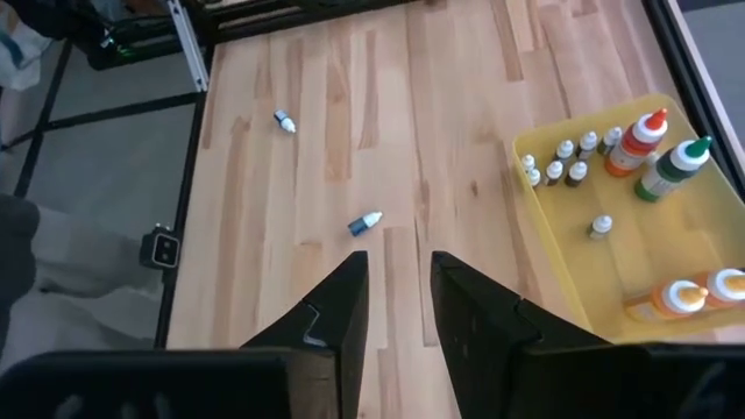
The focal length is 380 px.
how much to nudge the hand left or right for the white cap located at 565,149
=> The TCP must translate sideways to align with the white cap located at 565,149, by 22.8 cm right.
what's the forward distance to the white cap located at 565,149 from the fingertips along the gripper's pointing direction
=> The approach depth from the fingertips to the white cap located at 565,149 is about 36.2 cm.
